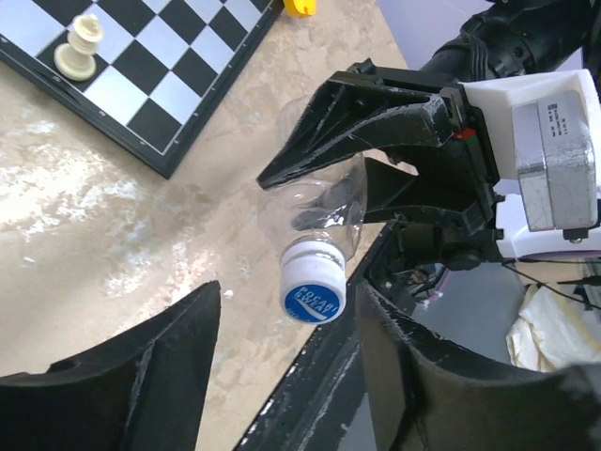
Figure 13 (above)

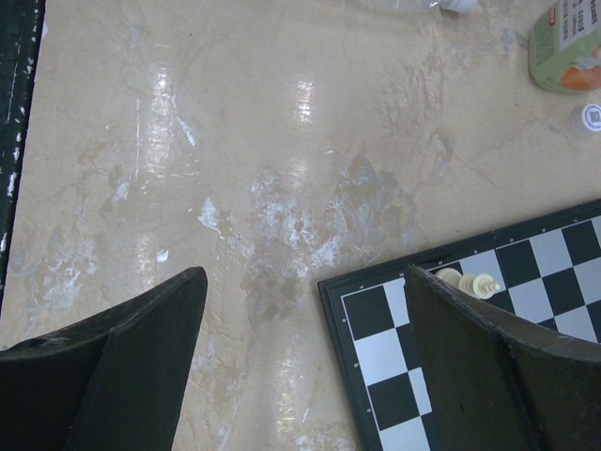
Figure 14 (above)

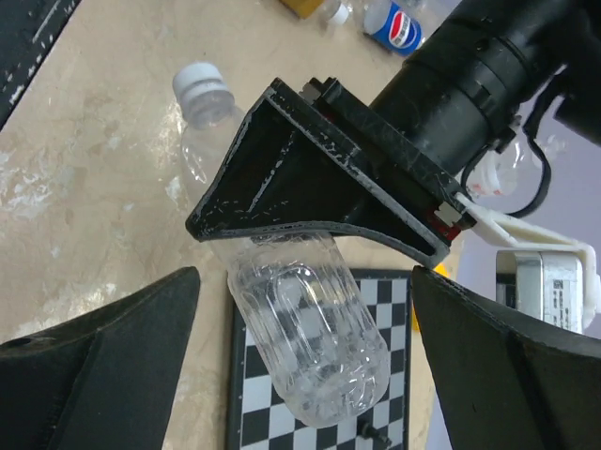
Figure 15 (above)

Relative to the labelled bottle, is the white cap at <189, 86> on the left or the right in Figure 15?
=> left
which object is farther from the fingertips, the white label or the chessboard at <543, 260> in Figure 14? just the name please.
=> the white label
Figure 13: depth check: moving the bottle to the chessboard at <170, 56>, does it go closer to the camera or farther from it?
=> farther
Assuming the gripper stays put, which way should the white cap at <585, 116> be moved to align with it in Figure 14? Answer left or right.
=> left
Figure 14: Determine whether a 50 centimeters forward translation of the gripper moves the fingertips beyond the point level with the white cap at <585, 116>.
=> yes
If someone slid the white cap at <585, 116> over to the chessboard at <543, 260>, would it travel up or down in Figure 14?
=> down
